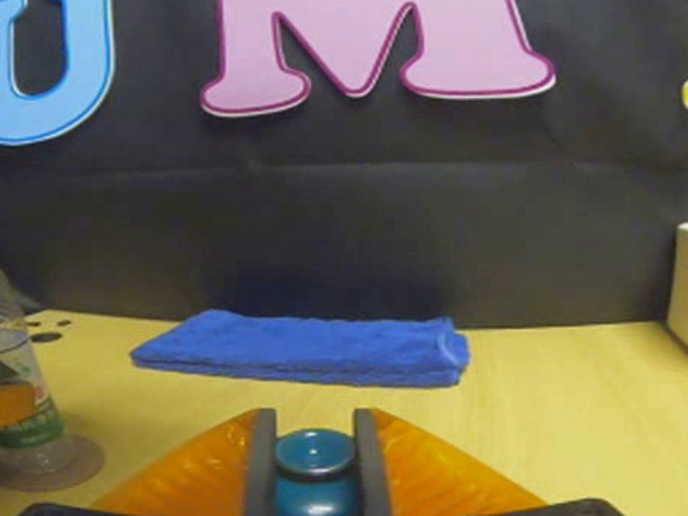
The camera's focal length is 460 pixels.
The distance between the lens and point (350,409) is 37 cm.
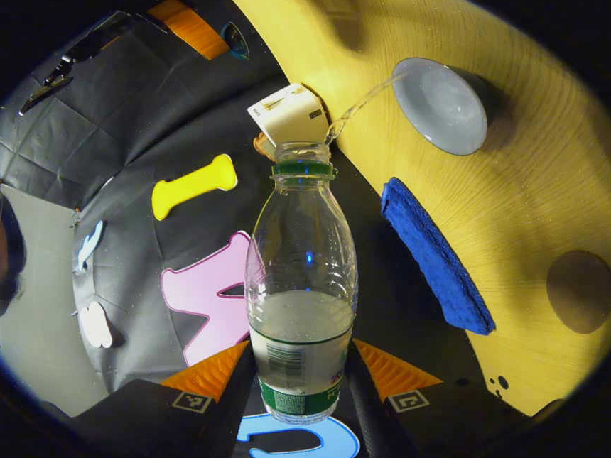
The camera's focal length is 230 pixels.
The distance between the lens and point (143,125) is 50 cm.
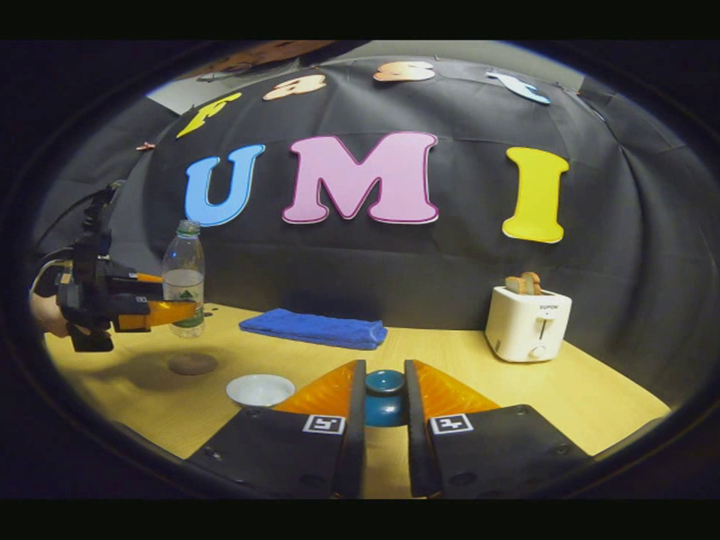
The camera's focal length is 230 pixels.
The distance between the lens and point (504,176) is 41 cm.
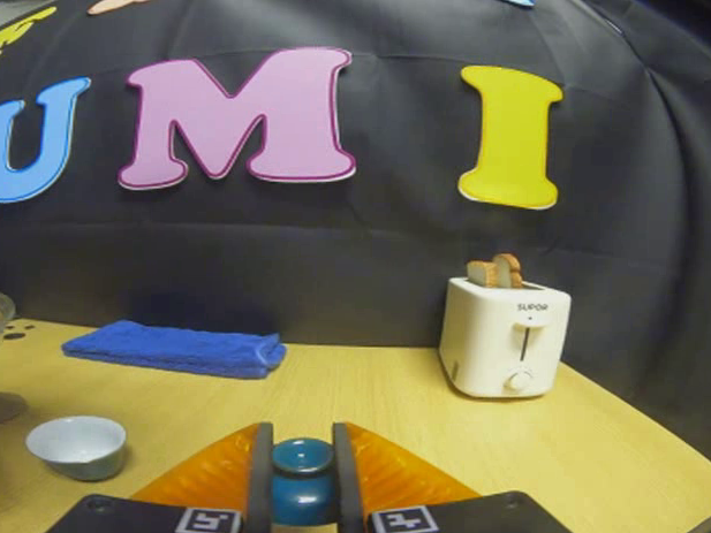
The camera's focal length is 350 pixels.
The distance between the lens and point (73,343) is 40 cm.
